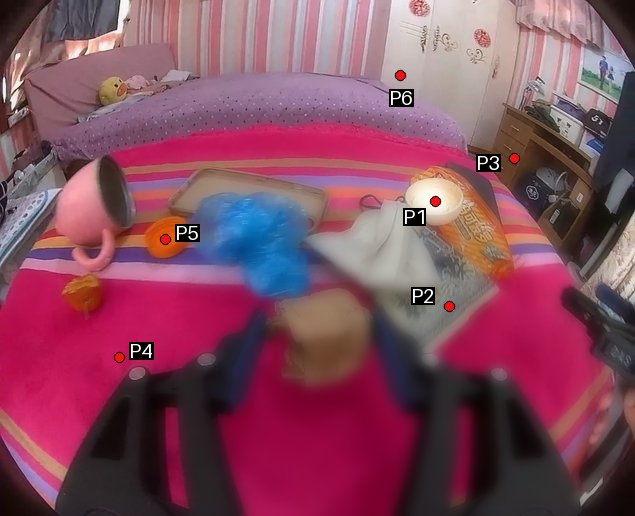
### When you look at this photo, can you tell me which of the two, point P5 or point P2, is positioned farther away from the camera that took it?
point P5

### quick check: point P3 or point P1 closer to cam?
point P1

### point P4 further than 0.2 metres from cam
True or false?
false

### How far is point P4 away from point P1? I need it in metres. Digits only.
0.291

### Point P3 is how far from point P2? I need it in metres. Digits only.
2.206

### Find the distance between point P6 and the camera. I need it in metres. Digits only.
1.716

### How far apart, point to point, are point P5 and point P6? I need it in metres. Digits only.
2.399

